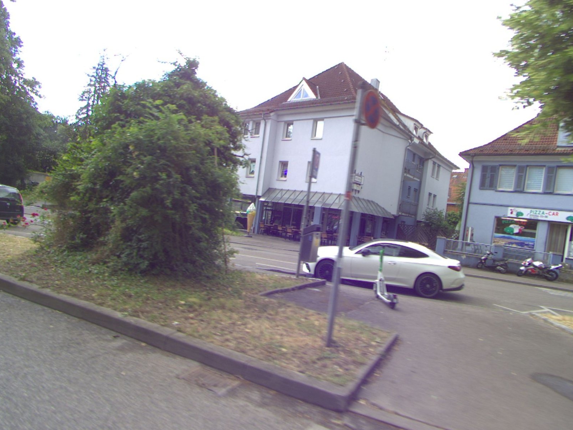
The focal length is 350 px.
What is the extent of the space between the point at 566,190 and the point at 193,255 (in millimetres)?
23411

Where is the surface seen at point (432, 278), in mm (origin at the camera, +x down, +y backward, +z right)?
(1702, -9550, 4064)

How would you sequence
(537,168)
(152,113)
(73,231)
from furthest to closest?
(537,168) → (73,231) → (152,113)

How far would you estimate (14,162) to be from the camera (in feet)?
129

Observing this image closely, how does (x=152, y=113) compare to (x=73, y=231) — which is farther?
(x=73, y=231)

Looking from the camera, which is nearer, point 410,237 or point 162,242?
point 162,242

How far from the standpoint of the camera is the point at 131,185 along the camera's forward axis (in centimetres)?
569

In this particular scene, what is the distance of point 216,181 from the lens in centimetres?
618

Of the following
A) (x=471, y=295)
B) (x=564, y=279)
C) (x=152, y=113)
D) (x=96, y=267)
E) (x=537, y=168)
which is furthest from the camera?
(x=537, y=168)

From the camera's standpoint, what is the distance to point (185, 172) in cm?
627

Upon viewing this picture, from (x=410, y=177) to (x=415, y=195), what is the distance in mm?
5390

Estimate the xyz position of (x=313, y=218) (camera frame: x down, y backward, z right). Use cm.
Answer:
(24, -2370, 186)

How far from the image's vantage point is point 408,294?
10094 millimetres

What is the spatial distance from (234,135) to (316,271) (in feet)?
15.0

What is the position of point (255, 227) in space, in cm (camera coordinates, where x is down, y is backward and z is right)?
(89, -2664, -228)

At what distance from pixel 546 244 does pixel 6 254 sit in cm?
2553

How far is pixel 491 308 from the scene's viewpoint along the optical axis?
8.91 meters

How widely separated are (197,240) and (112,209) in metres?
1.56

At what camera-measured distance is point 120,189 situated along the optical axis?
6.11 m

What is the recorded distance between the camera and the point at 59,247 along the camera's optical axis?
23.5 feet

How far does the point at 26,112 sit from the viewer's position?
40203 mm

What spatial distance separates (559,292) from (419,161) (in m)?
18.5

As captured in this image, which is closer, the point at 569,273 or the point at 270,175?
the point at 569,273
